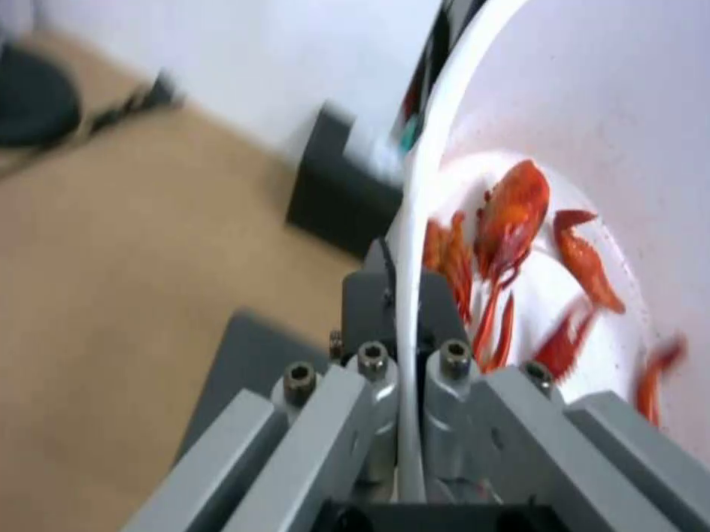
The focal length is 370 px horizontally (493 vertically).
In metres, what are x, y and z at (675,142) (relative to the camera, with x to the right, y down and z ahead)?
(0.165, -0.048, 0.185)

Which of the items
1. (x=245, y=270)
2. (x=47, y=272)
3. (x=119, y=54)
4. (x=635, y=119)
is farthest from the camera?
(x=119, y=54)

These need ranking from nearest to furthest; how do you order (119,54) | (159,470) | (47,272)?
1. (159,470)
2. (47,272)
3. (119,54)

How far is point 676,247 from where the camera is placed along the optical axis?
19.8cm

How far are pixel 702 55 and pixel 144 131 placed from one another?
23.56 inches

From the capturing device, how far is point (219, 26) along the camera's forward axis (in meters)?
0.51

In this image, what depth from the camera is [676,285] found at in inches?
7.84

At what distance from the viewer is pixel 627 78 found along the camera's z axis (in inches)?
7.06

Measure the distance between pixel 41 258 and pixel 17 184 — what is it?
91 mm

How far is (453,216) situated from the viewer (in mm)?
194

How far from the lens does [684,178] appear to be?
18.8 cm

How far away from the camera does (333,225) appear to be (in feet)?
1.64

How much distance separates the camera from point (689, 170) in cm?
18.6

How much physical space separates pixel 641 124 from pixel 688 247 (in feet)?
0.19

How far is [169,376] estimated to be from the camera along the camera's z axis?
35.0 centimetres

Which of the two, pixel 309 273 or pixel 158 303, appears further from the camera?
pixel 309 273

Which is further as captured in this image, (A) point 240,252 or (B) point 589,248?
(A) point 240,252

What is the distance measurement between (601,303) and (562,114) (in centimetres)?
8.5

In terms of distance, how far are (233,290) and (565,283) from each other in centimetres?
35.3

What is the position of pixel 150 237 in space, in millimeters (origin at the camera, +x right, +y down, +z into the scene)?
(-245, -26, 431)

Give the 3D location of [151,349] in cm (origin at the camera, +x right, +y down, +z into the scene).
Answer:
(-20.2, 6.2, 35.8)

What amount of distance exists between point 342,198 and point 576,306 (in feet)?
1.05
